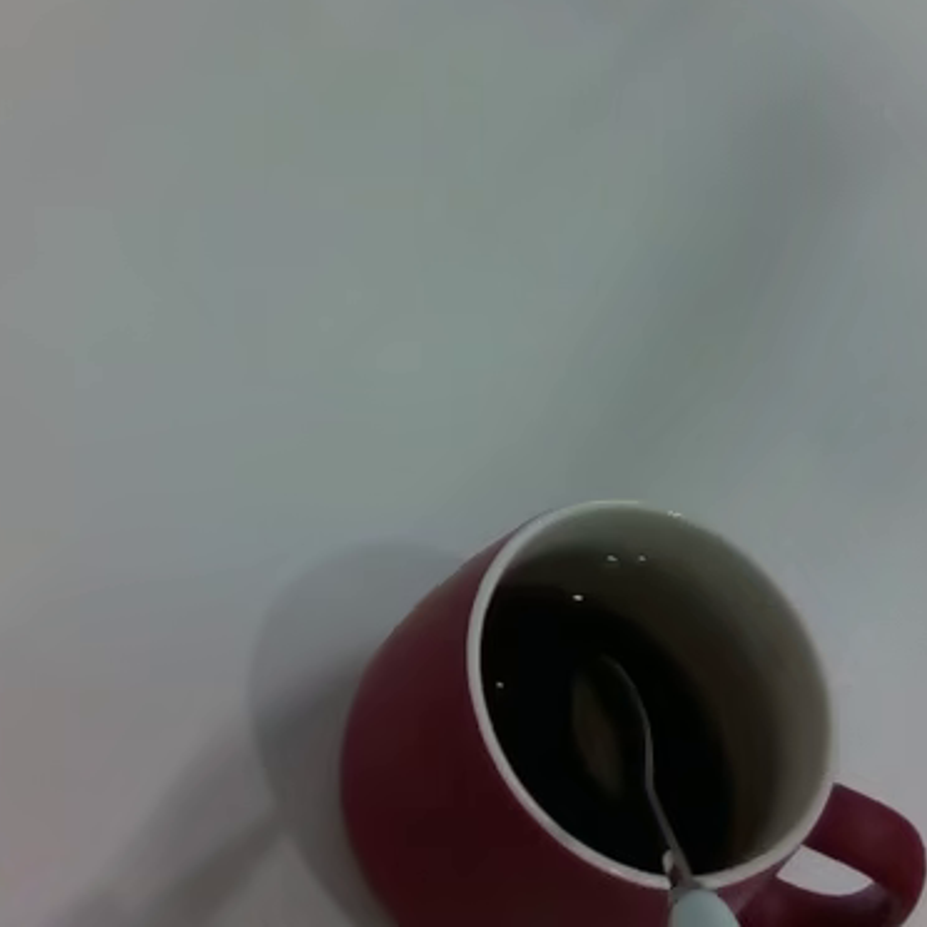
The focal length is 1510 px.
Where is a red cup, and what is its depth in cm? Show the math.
Position in the image: (414, 781)
Edges: (350, 715), (831, 715)
Apparent size = 831 - 350 = 481 px
Actual size ≈ 10.2 cm
Depth = focal length · actual size / apparent size = 1510 · 10.2 / 481 = 32.0 cm
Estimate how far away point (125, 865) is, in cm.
33.5
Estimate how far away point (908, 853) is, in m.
0.317
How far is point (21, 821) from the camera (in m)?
0.333
